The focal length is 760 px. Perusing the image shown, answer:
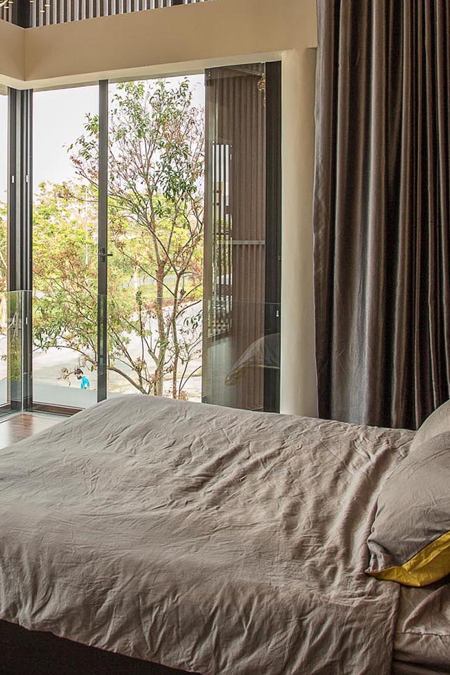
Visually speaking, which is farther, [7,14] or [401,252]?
[7,14]

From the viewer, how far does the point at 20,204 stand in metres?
5.25

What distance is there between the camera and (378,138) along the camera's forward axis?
3767 mm

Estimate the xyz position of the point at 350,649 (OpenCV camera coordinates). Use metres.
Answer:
(0.25, 0.64, 1.79)

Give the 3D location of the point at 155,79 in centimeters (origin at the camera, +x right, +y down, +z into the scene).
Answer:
(-44, -167, 471)

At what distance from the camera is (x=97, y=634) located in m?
1.97

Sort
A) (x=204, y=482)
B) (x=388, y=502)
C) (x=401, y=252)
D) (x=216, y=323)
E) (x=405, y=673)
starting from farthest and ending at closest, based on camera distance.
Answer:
(x=216, y=323) → (x=401, y=252) → (x=204, y=482) → (x=388, y=502) → (x=405, y=673)

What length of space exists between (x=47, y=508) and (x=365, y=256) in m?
2.28

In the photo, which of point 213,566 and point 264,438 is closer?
point 213,566

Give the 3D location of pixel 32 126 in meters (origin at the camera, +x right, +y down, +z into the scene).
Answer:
(-1.37, -1.51, 5.16)

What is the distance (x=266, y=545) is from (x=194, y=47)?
3.17 meters

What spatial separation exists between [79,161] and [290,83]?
1.67 meters

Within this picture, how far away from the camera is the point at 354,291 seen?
4.00m

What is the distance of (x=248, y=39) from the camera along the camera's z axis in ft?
13.7

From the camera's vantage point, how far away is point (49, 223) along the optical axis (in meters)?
5.21

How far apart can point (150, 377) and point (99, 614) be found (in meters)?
3.06

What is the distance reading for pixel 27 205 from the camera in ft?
17.2

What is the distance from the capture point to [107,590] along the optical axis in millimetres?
1977

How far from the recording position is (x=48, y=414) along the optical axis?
5299mm

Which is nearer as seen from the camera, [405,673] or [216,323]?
[405,673]

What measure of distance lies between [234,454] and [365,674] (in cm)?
117

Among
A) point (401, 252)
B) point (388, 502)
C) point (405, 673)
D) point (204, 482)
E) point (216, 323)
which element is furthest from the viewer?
point (216, 323)

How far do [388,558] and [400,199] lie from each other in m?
2.22
